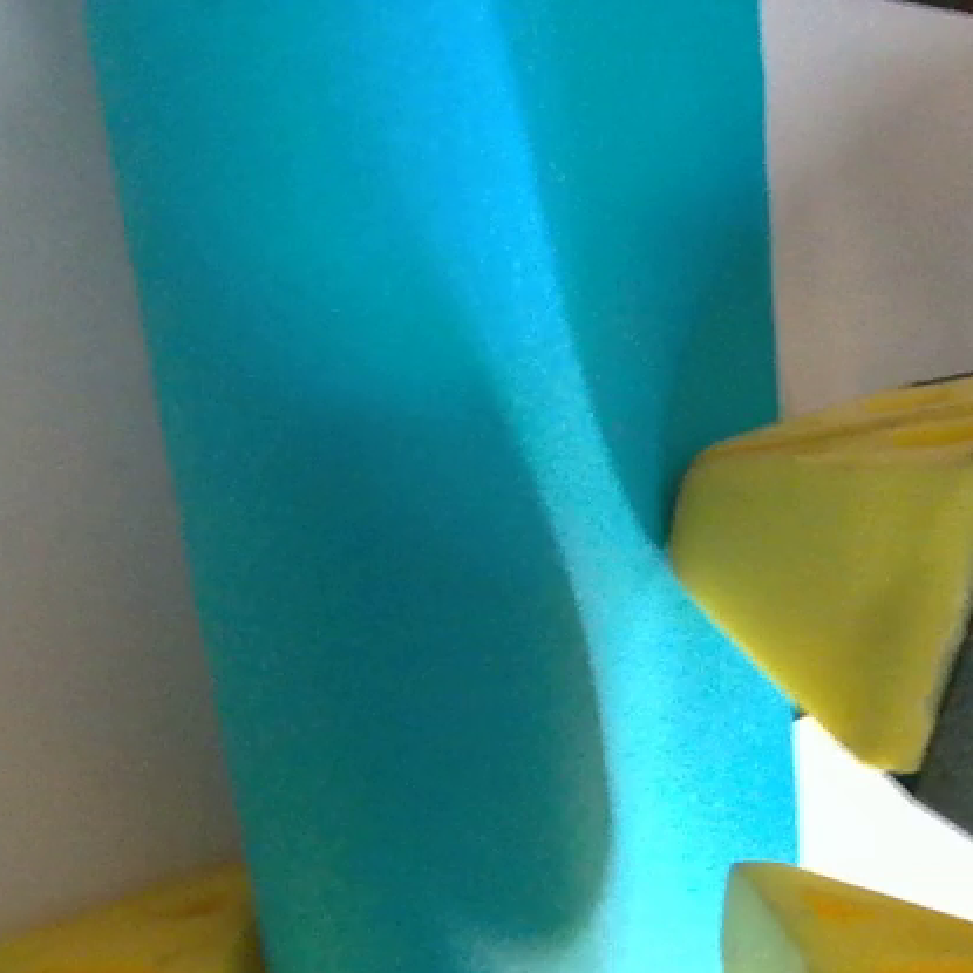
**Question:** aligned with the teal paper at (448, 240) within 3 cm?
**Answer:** no

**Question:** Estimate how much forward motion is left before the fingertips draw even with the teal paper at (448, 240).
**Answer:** ~14 mm

